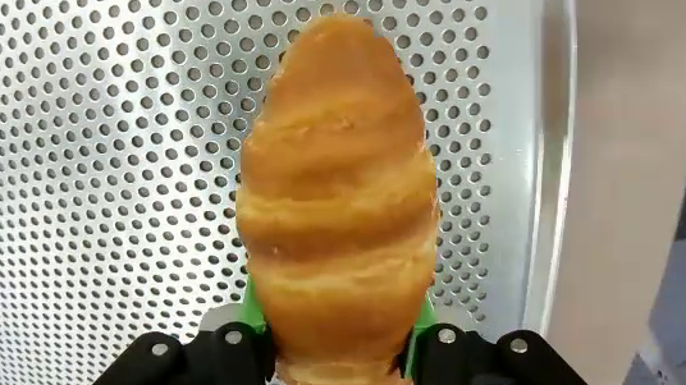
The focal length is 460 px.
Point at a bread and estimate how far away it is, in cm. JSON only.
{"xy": [337, 204], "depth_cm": 10.3}
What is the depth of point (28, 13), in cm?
14.4
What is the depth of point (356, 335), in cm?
10.5
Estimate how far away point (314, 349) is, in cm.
10.8
